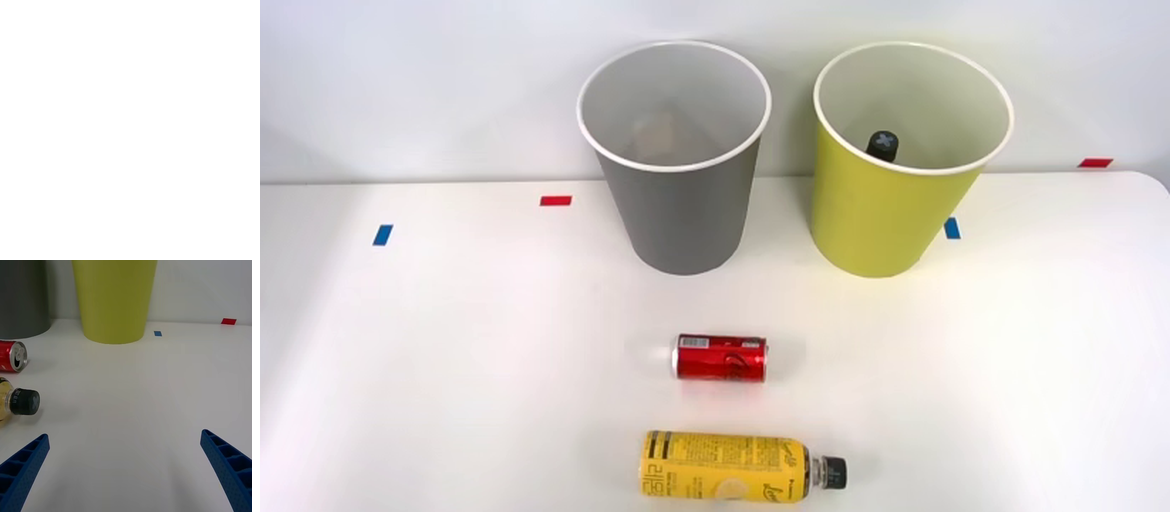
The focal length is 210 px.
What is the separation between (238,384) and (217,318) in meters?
0.367

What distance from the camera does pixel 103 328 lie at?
1.488ft

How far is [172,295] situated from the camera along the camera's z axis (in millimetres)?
599

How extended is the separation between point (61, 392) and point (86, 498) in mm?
171

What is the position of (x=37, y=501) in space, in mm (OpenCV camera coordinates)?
(-79, 104, 187)

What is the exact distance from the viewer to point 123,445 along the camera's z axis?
242mm

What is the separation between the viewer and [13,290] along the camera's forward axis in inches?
16.46

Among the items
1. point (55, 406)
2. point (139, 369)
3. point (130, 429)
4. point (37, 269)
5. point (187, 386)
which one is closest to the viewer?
point (130, 429)

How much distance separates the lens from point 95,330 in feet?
1.524

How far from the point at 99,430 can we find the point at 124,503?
9.2 centimetres

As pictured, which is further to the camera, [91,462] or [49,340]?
[49,340]

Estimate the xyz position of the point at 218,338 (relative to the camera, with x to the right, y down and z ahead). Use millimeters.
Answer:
(246, -129, 543)

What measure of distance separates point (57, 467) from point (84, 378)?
0.549 ft

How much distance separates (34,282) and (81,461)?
1.337 ft

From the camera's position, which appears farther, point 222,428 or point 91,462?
point 222,428

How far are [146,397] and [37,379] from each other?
0.184 m

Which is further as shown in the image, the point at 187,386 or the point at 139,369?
the point at 139,369

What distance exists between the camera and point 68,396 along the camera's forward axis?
0.311 meters

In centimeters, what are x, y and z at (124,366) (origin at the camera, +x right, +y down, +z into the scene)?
(-0.4, -3.8, 39.5)

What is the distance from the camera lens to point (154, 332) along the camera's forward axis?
1.811 feet

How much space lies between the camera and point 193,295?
601 mm

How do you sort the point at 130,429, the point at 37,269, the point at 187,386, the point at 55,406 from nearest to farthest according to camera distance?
the point at 130,429 → the point at 55,406 → the point at 187,386 → the point at 37,269

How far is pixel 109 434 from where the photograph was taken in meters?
0.255
